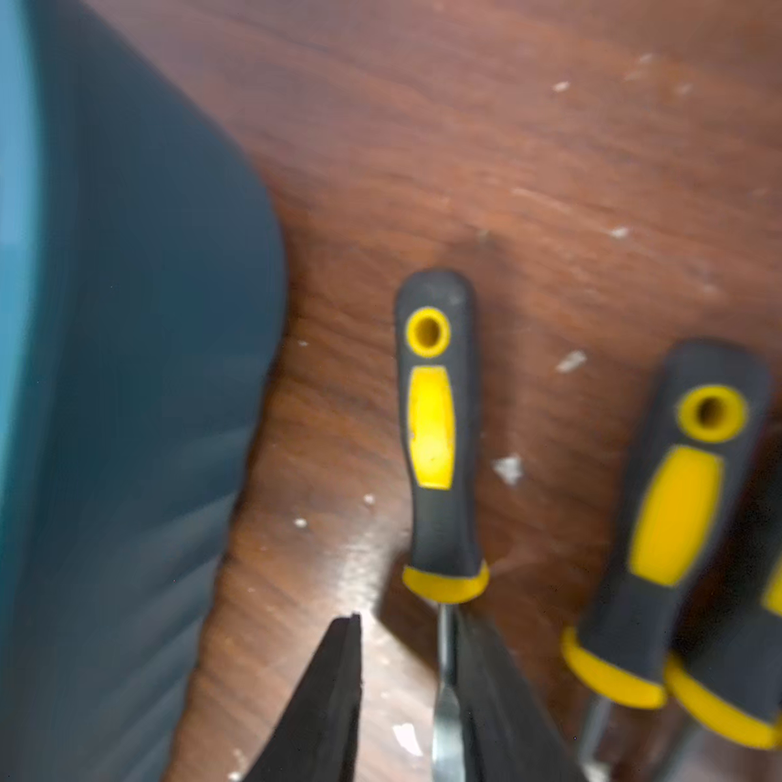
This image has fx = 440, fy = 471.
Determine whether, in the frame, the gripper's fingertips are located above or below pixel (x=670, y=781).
above
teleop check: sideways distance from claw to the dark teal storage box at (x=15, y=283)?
left by 1.7 inches
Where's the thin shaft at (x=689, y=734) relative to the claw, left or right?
right
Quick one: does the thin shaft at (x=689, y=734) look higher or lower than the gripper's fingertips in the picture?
lower
